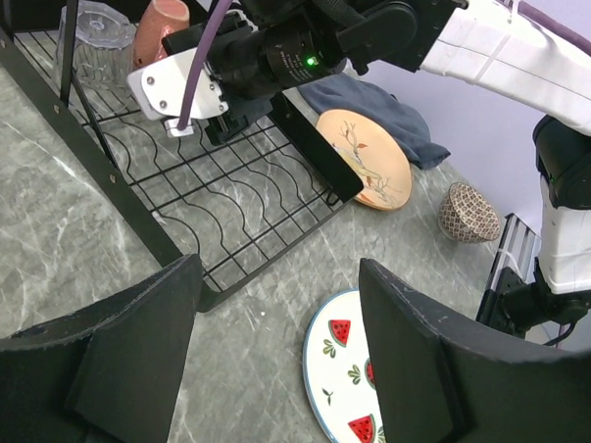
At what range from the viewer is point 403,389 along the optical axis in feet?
0.293

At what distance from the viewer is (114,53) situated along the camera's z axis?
15.74 inches

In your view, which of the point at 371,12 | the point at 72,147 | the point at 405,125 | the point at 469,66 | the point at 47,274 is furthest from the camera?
the point at 405,125

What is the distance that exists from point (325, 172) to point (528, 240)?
0.530 m

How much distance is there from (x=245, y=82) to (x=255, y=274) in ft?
0.688

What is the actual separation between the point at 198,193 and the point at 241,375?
22.1 cm

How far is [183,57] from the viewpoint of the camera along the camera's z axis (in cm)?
31.4

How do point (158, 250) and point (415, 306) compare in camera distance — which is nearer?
point (415, 306)

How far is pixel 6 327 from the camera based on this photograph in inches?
12.41

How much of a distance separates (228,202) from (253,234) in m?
0.053

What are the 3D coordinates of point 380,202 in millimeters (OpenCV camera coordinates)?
(136, -31, 616)

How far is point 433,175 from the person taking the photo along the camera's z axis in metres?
0.773

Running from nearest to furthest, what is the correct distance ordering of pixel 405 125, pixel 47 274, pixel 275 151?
pixel 47 274 → pixel 275 151 → pixel 405 125

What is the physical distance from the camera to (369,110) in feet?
2.447

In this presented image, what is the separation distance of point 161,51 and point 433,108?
0.598m

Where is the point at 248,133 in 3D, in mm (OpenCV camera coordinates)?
(-71, -132, 575)

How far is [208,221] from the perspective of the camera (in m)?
0.464

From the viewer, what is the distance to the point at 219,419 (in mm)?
356

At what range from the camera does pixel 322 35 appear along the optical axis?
0.301 meters

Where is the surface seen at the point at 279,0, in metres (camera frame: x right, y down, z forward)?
(-0.012, -0.162, 0.278)

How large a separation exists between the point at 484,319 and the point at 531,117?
0.414m

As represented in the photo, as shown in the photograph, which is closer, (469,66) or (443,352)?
(443,352)

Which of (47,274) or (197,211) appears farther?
(197,211)
